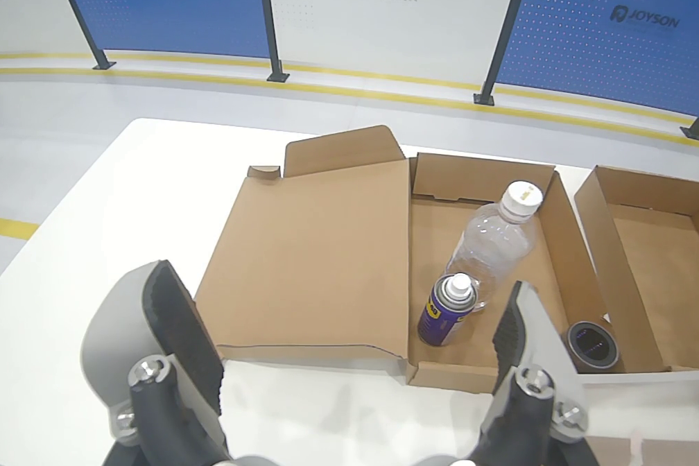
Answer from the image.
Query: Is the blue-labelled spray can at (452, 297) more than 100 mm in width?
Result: No
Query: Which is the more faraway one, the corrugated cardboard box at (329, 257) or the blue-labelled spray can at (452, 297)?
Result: The corrugated cardboard box
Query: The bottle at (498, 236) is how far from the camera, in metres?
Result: 0.314 m
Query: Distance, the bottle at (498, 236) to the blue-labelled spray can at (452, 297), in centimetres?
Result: 7.3 cm
